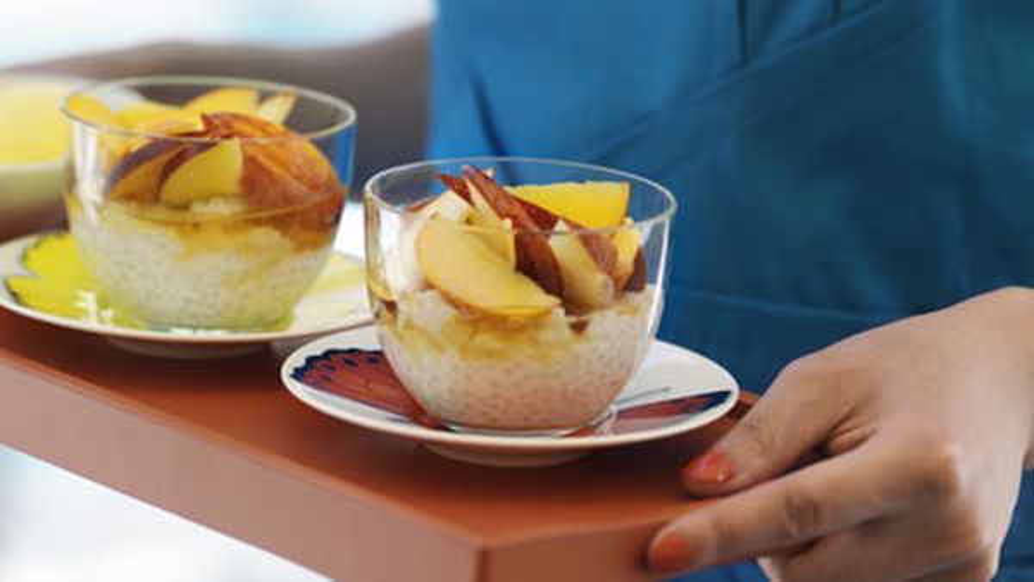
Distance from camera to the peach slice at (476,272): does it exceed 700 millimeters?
Yes

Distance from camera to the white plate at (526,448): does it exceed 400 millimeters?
Yes

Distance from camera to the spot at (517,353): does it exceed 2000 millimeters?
No

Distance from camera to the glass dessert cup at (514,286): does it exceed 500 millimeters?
Yes

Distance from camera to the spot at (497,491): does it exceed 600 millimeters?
Yes

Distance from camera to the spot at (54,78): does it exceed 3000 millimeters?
No

